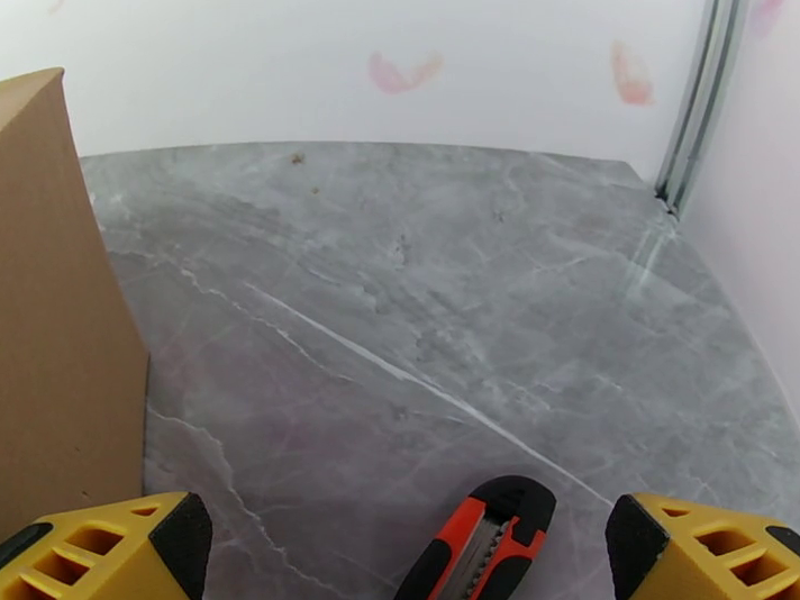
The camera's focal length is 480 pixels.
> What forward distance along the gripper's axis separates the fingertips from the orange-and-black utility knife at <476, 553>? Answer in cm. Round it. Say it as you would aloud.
four centimetres
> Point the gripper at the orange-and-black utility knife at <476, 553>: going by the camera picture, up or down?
down
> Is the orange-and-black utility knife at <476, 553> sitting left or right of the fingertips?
right
